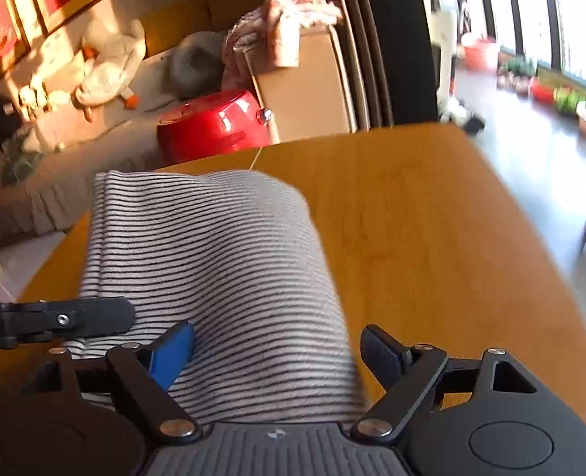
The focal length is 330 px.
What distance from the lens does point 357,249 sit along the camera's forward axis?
243 millimetres

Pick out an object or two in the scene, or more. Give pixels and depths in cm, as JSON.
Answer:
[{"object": "table", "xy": [429, 234], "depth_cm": 23.8}, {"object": "striped garment", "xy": [219, 270], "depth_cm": 14.6}]

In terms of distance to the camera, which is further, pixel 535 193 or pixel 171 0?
pixel 171 0

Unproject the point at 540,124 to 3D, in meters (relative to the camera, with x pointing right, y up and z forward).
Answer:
(1.537, 0.710, 1.560)

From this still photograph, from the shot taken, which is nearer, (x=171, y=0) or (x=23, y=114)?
(x=171, y=0)

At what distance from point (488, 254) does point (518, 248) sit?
2.7 cm

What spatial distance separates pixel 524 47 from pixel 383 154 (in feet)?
11.21

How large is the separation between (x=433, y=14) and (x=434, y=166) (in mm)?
1504

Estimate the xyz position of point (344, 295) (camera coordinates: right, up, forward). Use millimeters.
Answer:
(33, -37, 212)

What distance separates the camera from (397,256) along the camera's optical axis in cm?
22.8

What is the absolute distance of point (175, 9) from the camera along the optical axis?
1.33 m

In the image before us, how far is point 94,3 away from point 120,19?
0.820ft

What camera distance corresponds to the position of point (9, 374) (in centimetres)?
20.5

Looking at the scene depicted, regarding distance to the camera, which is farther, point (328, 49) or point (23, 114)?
point (23, 114)

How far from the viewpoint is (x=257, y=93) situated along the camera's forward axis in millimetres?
848

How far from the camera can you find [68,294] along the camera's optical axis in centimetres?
28.3

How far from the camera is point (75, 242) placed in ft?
1.23

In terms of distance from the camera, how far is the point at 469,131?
60.82 inches
